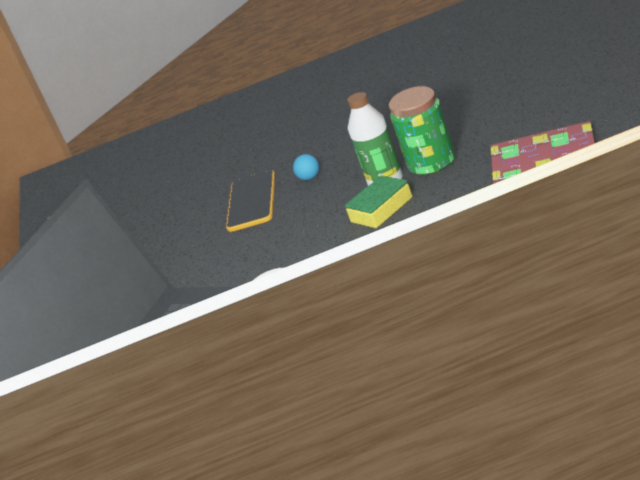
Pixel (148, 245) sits 210 cm from the camera.
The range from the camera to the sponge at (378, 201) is 191 cm.
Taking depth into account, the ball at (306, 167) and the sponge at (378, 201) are 21 cm apart.
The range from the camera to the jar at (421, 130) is 195 cm.
